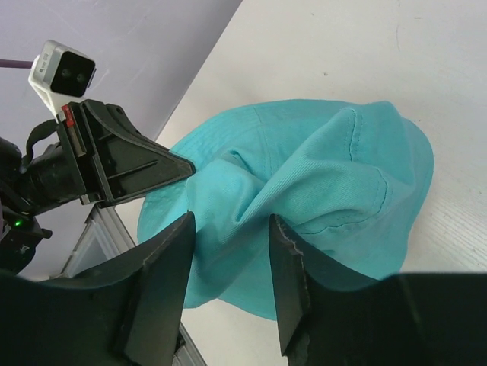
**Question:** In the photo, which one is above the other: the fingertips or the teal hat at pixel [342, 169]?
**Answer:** the teal hat at pixel [342, 169]

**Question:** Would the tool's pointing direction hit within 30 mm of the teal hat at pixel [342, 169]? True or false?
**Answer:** false

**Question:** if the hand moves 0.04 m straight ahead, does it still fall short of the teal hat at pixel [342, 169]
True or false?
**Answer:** false

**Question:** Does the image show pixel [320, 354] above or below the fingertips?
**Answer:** below

